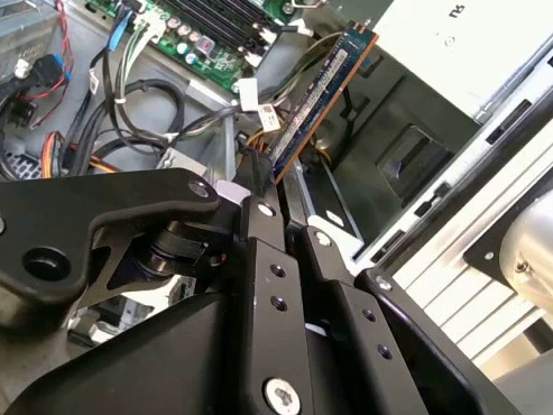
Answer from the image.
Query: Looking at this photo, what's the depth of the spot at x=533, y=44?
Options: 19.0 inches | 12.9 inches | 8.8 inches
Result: 8.8 inches
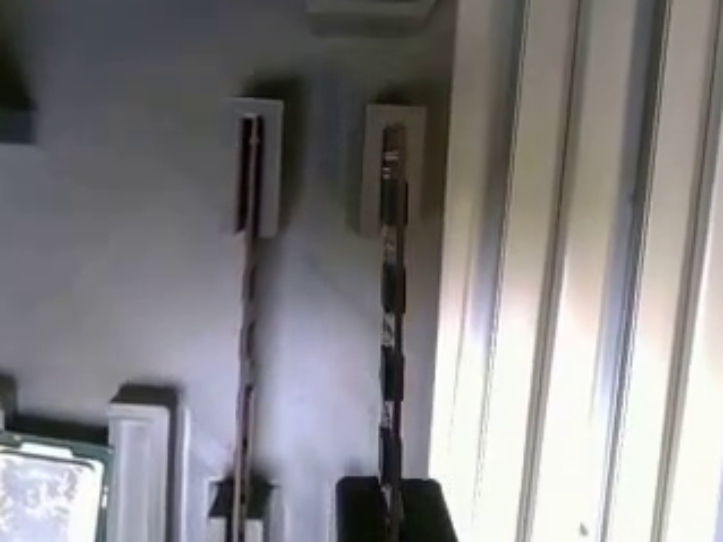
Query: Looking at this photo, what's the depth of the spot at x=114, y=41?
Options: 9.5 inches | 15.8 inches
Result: 9.5 inches
